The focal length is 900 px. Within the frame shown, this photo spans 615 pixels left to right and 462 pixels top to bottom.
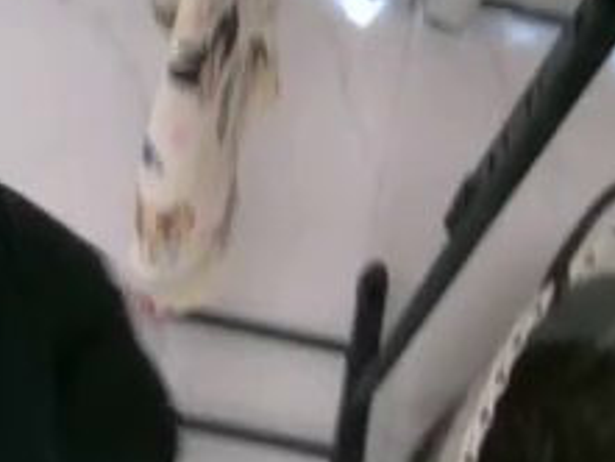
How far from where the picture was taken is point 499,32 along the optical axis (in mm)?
1535

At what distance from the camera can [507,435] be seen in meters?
1.14

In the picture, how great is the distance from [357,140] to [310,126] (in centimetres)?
7.5

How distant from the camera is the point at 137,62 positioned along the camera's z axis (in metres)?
1.38

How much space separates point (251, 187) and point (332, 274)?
176 millimetres

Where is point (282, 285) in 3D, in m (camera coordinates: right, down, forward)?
(-0.037, 0.074, 1.242)

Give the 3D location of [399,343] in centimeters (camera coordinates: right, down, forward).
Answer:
(9.2, 11.5, 93.4)

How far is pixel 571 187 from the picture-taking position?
1419 mm

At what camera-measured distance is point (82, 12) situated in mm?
1408

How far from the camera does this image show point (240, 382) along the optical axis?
1.16m

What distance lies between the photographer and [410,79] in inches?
57.45

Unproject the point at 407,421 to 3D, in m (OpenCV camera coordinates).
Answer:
(0.126, 0.245, 1.174)

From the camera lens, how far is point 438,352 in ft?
4.06

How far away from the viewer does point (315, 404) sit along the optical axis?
116.5cm
